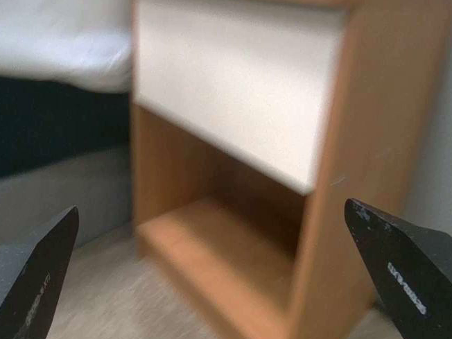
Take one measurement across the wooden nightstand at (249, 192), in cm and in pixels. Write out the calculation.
Real size ≈ 50.7 cm
Opposite edges: (133, 187), (404, 200)
Size in the image = √((404 - 133)² + (200 - 187)²) = 271 px
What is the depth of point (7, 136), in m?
0.588
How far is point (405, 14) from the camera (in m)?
0.380
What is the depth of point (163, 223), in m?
0.732
